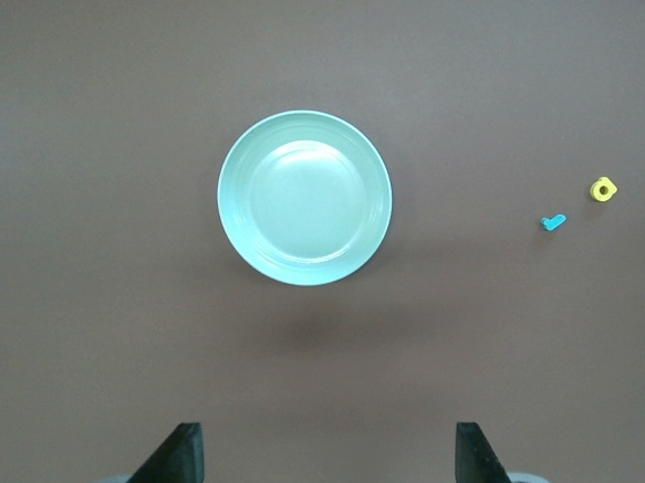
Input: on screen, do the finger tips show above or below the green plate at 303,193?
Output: Below
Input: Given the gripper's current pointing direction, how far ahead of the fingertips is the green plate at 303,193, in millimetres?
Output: About 350 mm
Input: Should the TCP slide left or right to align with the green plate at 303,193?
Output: Left
